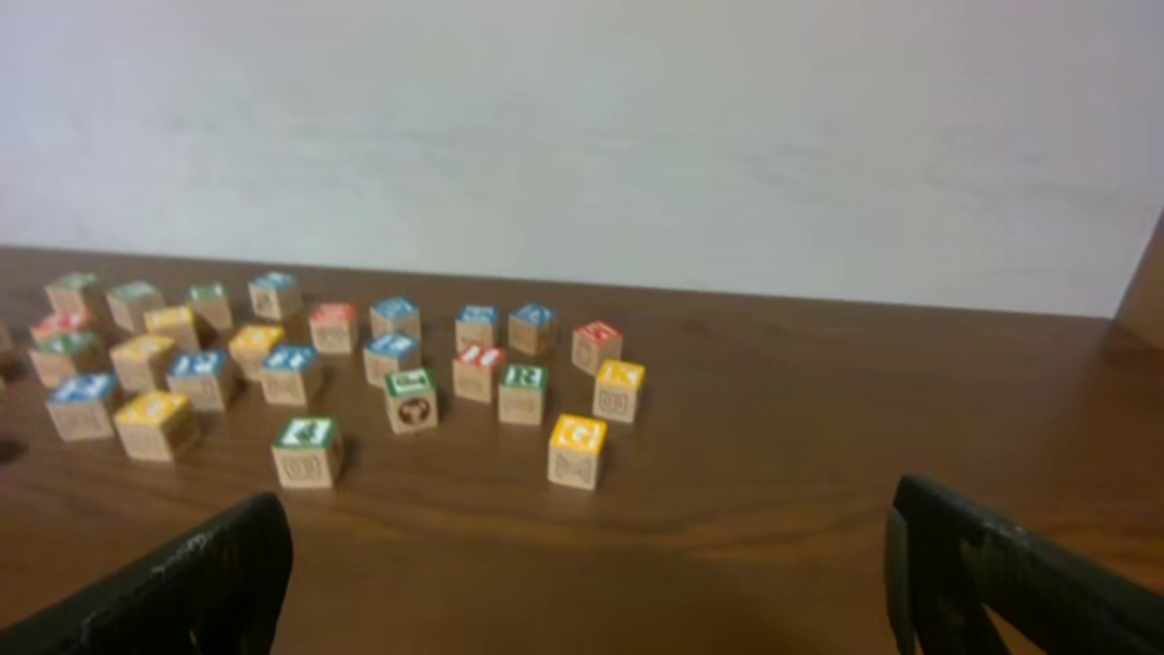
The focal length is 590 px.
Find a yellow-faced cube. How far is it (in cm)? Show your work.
Location: (579, 433)
Endpoints: (570, 484), (581, 416)
Size in the image = sqrt((581 - 570)^2 + (484 - 416)^2) = 69 px
Actual size ≈ 4.1 cm
Depth = focal length * actual size / size in the image = 590 * 4.1 / 69 = 35.1 cm
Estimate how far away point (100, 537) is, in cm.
30.7
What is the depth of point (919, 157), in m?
0.562
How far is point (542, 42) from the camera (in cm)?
52.7
